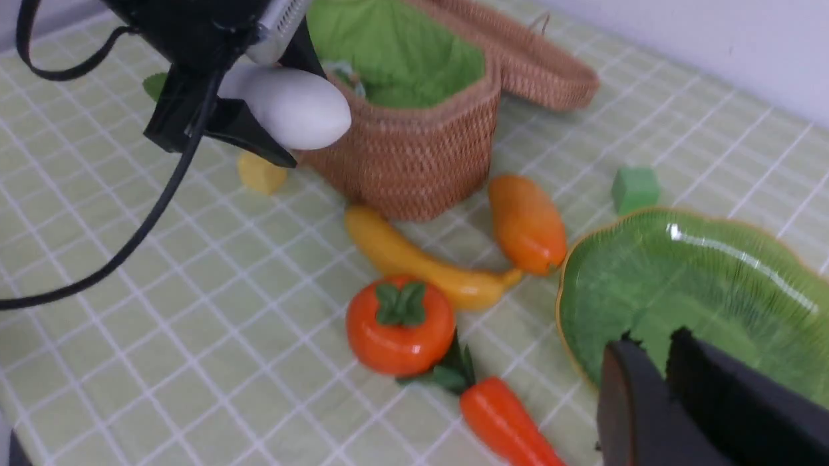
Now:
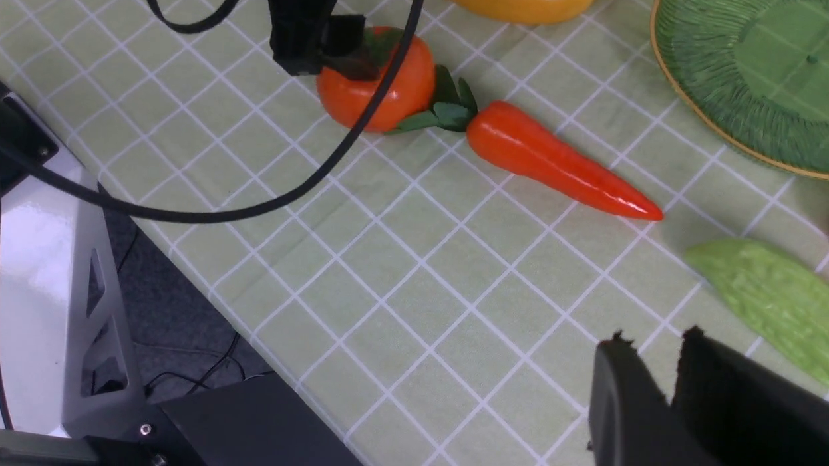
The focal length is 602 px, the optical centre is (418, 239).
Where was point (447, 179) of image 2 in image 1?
[372, 443]
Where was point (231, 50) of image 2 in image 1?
[178, 303]
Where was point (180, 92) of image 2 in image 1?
[120, 340]
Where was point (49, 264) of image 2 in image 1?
out of view
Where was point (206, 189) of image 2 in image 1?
[127, 444]
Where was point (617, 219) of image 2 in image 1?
out of view
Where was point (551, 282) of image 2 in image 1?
out of view
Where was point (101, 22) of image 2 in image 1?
[56, 267]
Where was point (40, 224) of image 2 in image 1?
out of view
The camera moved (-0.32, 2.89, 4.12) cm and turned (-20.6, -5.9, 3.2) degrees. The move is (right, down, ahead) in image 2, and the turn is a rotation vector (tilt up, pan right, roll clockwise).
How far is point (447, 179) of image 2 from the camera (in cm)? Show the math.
Match in image 1: (372, 443)
Lens distortion: small
Without the rotation = (372, 443) rotated by (20.6, 5.9, -3.2) degrees = (440, 219)
Disparity in y = 219 − 179 = 40 px
Pixels from centre = 219 − 239 = -20 px
Depth = (focal length × move down − pixels from centre × move ahead) ÷ disparity = (602 × 2.89 − (-20) × 4.12) ÷ 40 = (1739.78 − (-82.4)) ÷ 40 = 1822.18 ÷ 40 = 45.6 cm
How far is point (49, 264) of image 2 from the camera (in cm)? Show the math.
Match in image 1: out of view, so can't triangulate
Depth ≈ 49.5 cm
